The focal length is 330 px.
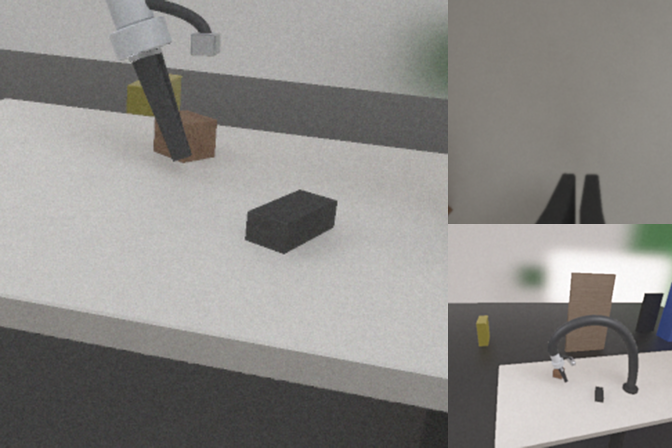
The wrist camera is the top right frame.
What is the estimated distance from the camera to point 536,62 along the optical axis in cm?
14.7

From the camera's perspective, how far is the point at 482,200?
14.3 centimetres

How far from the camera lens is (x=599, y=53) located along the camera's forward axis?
0.146 metres

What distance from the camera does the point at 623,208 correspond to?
0.453ft

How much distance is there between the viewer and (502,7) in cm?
15.1

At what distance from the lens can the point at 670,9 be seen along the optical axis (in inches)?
5.71

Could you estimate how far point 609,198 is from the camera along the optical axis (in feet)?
0.456

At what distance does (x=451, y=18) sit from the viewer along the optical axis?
15.2 centimetres

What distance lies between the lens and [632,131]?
0.463 ft
